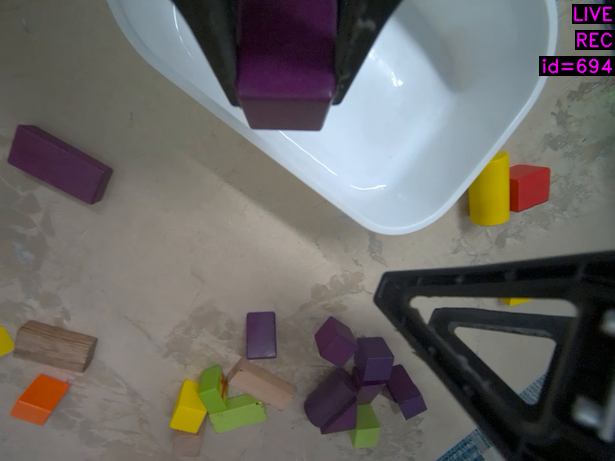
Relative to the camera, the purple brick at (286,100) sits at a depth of 7.9 centimetres.
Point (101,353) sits 24.6 centimetres from the camera.
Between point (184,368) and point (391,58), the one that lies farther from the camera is point (184,368).
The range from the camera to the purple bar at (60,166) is 17.9 centimetres.
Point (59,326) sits 23.0 centimetres from the camera.
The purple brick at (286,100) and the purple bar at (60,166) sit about 20.3 centimetres from each other.
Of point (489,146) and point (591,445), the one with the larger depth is point (489,146).
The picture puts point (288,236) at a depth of 24.6 centimetres.
